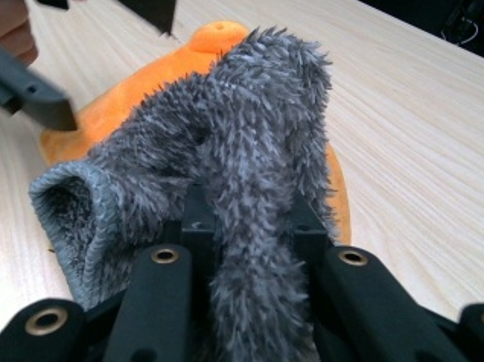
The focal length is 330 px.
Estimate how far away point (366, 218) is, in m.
0.228
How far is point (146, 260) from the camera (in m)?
0.068
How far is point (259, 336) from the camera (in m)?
0.067
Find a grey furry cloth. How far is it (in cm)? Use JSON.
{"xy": [226, 130], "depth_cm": 8.8}
